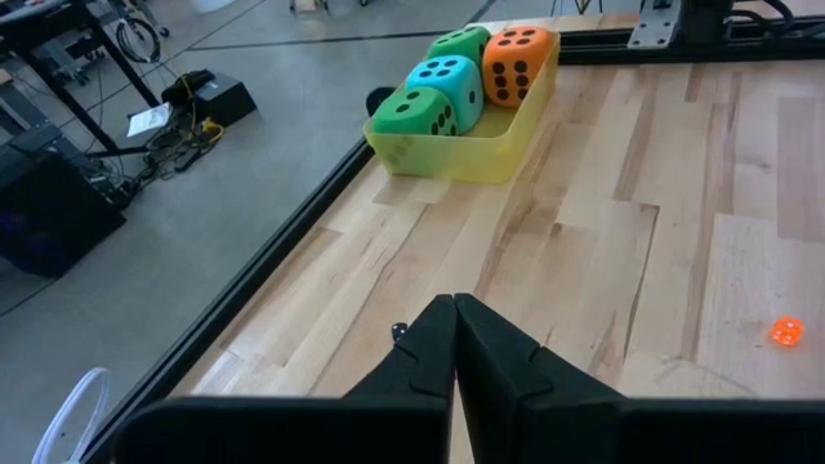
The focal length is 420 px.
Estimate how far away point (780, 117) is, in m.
0.430
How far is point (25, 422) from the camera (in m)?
1.578
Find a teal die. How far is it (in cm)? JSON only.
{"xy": [445, 72], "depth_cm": 52.1}
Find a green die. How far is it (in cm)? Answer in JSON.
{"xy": [462, 43], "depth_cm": 55.7}
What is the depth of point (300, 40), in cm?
398.5
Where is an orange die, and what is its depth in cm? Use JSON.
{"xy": [517, 50], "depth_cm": 51.4}
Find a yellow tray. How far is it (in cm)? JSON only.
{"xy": [477, 156], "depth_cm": 45.2}
